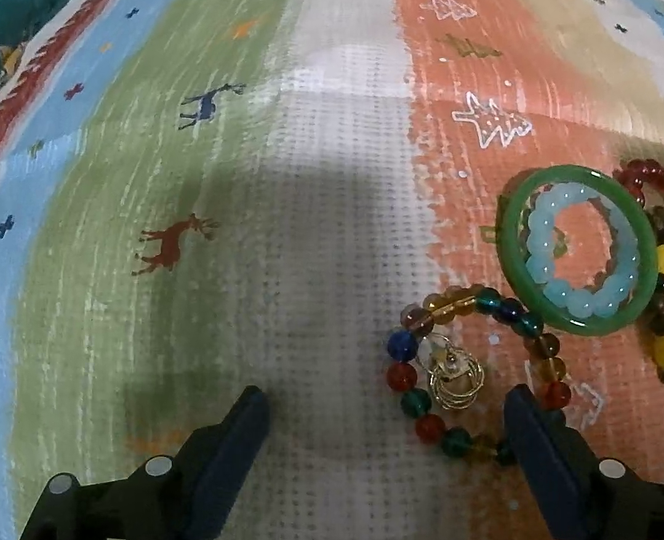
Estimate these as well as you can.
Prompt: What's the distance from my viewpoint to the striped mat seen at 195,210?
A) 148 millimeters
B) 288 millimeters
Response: A

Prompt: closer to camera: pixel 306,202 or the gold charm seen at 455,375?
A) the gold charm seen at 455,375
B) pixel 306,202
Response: A

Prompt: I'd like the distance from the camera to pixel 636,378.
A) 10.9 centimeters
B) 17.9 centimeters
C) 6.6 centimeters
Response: A

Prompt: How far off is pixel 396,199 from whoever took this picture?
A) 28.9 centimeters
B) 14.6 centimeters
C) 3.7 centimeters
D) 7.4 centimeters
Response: B

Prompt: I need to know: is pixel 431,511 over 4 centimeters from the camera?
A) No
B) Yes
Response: B

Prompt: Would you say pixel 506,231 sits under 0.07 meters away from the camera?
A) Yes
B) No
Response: B

